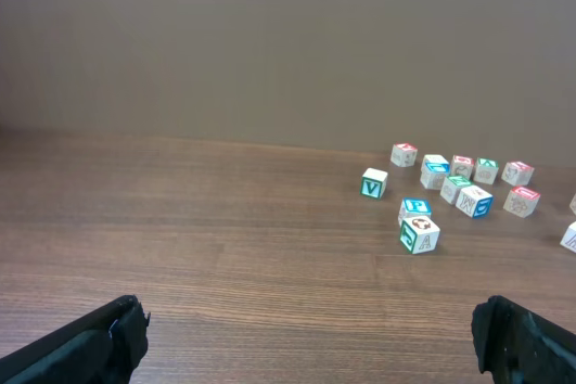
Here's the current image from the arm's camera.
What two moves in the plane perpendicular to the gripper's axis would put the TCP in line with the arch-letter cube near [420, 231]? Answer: Move the gripper 11.3 cm to the right and 13.5 cm down.
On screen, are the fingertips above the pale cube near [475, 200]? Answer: No.
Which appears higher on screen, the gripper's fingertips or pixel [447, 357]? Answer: In the picture, the gripper's fingertips appear higher than pixel [447, 357].
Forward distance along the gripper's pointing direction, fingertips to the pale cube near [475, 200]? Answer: 33.2 cm from the fingertips.
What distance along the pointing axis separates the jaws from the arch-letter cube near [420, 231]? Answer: Looks like 25.0 cm.
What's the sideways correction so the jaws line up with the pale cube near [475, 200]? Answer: Best guess: 20.7 cm to the right.
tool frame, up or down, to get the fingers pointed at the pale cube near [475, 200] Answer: In the tool frame, pointing straight at the pale cube near [475, 200] requires the gripper to move down.
